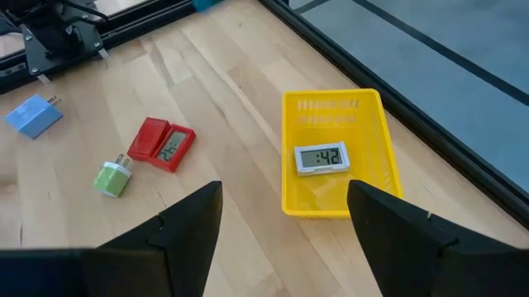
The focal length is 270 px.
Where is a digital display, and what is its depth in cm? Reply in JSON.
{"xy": [169, 148], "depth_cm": 35.4}
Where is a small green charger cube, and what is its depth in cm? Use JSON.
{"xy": [111, 181], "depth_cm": 32.1}
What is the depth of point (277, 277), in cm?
27.4
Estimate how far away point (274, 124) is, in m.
0.374
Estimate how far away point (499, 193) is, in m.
0.286
